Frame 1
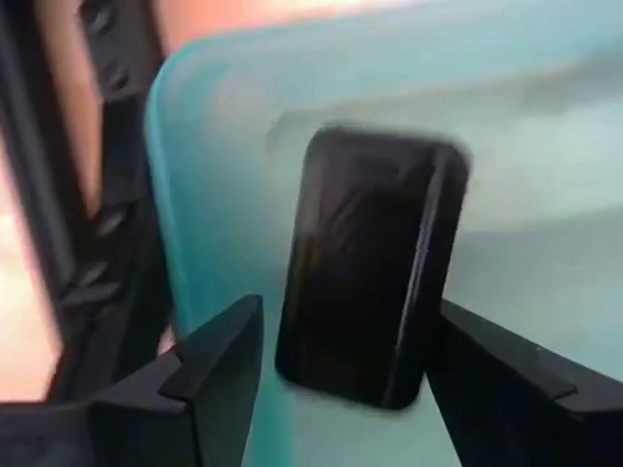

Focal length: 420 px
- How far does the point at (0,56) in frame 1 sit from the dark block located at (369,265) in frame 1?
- approx. 19.1 cm
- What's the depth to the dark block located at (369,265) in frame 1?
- approx. 8.4 cm
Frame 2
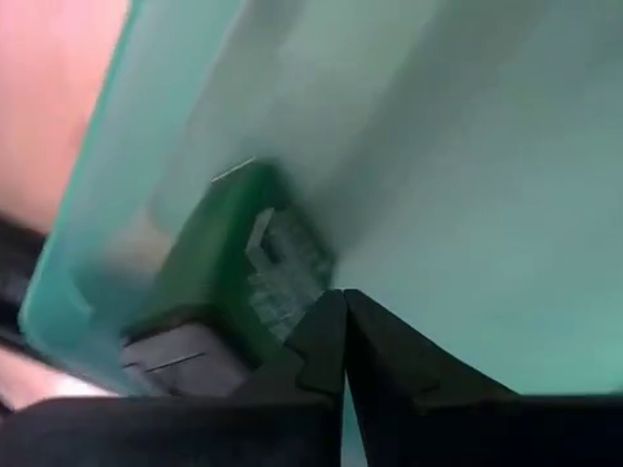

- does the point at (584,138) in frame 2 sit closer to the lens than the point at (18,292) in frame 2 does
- yes
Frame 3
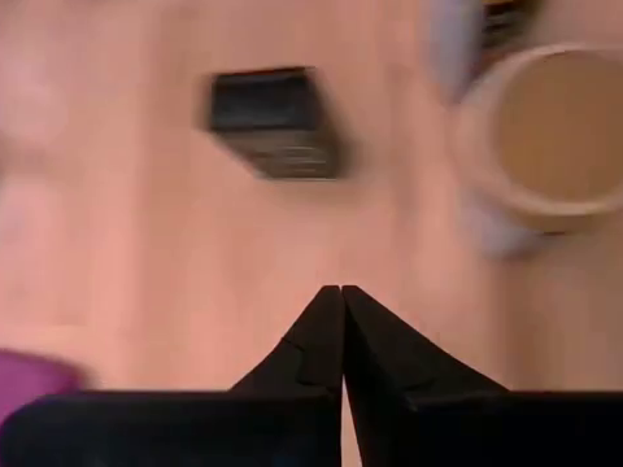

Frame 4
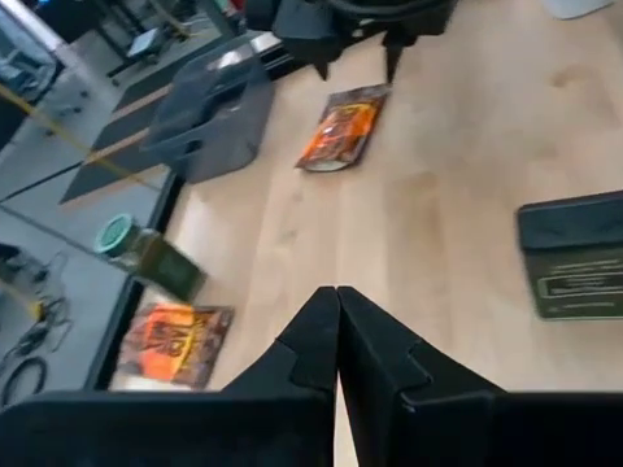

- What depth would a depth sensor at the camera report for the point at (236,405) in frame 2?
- approx. 3.4 cm
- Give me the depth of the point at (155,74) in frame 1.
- approx. 16.5 cm
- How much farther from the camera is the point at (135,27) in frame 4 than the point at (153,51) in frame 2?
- 437.3 cm
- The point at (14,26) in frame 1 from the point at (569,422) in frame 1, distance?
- approx. 23.0 cm
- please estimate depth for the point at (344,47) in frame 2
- approx. 13.5 cm
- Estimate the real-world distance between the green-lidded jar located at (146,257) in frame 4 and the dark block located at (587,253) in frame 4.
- approx. 34.8 cm
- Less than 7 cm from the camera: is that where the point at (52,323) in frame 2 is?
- no
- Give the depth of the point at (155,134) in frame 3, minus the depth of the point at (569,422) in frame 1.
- 26.7 cm
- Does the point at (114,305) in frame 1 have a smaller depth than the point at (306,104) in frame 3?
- yes
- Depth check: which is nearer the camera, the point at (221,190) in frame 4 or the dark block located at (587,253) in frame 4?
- the dark block located at (587,253) in frame 4
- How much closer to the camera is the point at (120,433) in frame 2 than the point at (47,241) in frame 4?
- 289.4 cm
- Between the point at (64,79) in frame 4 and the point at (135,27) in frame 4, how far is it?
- approx. 141.8 cm
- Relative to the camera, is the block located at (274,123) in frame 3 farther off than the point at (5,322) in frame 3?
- no
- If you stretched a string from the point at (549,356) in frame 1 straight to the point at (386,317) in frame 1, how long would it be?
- approx. 2.9 cm
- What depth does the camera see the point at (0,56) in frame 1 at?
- approx. 17.6 cm
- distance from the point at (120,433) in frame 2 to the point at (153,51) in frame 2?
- approx. 14.3 cm
